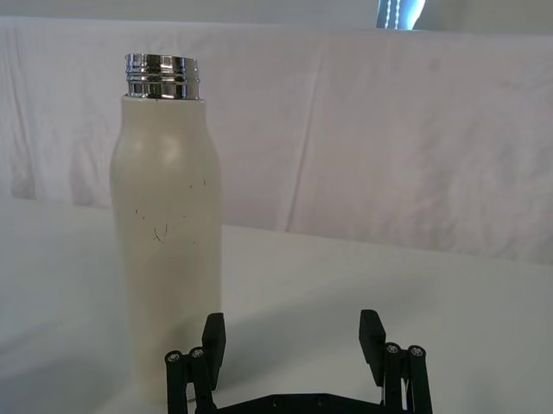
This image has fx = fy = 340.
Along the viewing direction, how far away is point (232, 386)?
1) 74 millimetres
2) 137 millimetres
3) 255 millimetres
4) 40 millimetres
3
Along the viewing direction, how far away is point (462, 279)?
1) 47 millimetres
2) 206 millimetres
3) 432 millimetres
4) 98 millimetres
3
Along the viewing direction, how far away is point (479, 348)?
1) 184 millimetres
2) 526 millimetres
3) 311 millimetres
3
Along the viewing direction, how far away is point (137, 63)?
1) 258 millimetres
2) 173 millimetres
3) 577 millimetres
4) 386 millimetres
2
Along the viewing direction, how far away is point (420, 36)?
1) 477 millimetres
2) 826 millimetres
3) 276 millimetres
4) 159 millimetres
1
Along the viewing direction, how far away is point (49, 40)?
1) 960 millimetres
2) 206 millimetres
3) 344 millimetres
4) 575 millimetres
4
